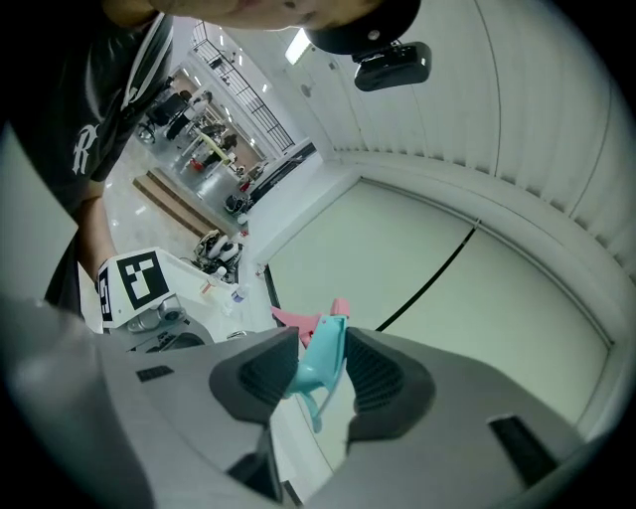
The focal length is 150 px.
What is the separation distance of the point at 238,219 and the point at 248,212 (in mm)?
845

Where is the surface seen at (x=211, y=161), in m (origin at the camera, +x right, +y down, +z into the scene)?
(-3.742, -3.243, 3.933)

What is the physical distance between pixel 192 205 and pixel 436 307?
12.883 feet

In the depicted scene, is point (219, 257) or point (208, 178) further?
point (208, 178)

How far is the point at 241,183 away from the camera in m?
5.666

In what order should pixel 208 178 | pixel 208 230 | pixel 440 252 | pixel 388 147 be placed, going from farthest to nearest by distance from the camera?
pixel 208 178 → pixel 208 230 → pixel 388 147 → pixel 440 252

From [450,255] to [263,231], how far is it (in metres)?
2.861

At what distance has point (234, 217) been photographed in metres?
3.617

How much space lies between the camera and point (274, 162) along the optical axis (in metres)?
5.606

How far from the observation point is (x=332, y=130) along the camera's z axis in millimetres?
2394

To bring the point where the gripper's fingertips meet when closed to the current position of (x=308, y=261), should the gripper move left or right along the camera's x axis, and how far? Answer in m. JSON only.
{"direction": "left", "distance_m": 0.155}

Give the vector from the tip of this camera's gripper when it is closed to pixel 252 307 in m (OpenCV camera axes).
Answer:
(-0.864, 0.599, 1.664)

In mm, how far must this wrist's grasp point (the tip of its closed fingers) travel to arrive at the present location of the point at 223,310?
879

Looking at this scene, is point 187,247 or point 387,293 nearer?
point 387,293

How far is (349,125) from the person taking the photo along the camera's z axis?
1.955 metres

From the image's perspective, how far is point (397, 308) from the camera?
42.36 inches

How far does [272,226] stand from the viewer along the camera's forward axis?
2.685 metres

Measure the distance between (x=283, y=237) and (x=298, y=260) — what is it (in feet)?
2.022

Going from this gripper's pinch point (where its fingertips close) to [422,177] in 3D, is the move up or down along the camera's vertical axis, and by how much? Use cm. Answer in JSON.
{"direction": "up", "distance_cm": 91.4}

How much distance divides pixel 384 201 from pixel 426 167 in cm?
64.9

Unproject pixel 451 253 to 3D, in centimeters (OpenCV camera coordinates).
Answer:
(110.5, -3.2, 103.7)

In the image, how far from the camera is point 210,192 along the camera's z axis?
324.8cm

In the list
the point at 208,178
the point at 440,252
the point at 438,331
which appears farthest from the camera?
the point at 208,178

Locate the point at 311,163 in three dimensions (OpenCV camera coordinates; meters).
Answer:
(-0.260, -2.533, 3.694)

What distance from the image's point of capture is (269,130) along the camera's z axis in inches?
188.04

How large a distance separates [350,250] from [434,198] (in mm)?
1118

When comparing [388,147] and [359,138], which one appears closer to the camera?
[388,147]
